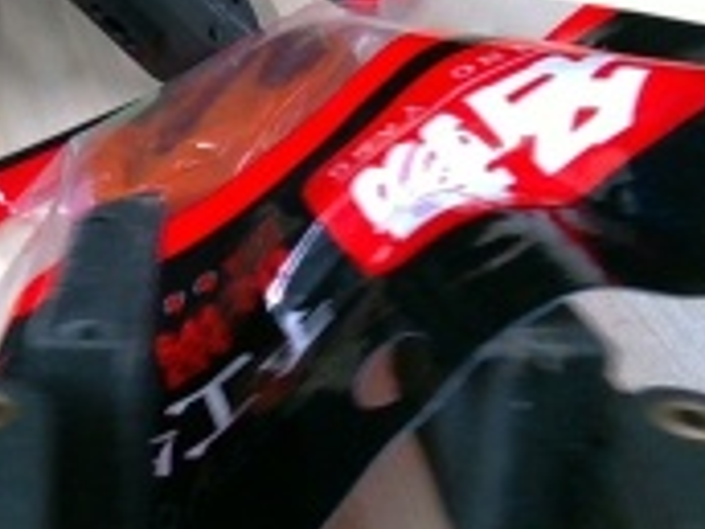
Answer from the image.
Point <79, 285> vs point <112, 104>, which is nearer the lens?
point <79, 285>

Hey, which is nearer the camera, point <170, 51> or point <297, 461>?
point <297, 461>

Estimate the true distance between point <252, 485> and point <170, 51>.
12.0 cm

